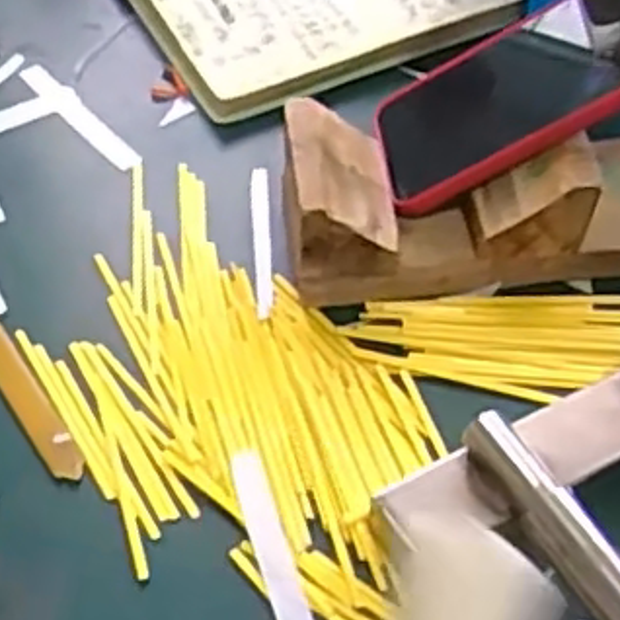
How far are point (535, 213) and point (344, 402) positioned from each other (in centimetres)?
12.7

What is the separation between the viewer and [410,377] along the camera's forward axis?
518mm

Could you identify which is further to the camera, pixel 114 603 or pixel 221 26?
pixel 221 26

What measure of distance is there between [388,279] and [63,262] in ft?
0.55

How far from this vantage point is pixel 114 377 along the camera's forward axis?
51.9 centimetres

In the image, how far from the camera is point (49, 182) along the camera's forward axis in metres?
0.60

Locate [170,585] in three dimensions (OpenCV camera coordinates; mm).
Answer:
(-59, 117, 452)

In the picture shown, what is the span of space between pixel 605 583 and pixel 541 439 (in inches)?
2.86

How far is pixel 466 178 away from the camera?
0.55 meters

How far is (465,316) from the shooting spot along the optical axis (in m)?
0.54

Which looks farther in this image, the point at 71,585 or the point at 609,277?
the point at 609,277

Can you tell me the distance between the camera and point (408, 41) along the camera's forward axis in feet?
2.15

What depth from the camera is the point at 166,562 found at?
459 mm

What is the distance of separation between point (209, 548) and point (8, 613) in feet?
0.29

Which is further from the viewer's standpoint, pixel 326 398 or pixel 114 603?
pixel 326 398

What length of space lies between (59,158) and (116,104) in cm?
6.0

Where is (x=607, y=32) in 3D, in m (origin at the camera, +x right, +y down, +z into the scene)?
(0.157, -0.147, 0.602)

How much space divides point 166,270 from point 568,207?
0.20m

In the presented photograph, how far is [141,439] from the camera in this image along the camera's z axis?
49.7cm

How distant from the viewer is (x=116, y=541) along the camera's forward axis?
0.47m

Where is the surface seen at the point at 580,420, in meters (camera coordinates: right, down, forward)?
(0.116, 0.048, 0.475)

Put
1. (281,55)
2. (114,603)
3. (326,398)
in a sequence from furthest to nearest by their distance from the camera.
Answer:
(281,55), (326,398), (114,603)

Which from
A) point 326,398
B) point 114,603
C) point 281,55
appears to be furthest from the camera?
point 281,55
